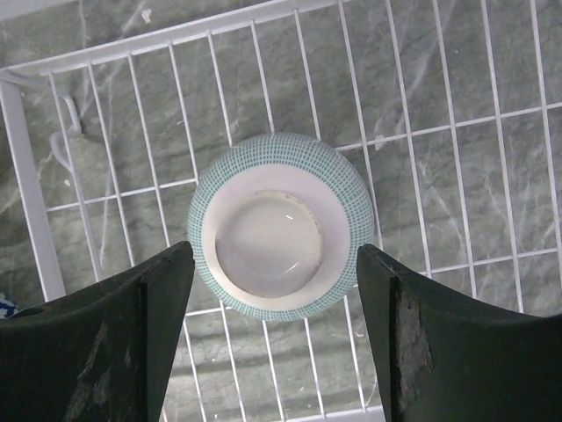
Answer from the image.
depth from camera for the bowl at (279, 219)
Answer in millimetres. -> 157
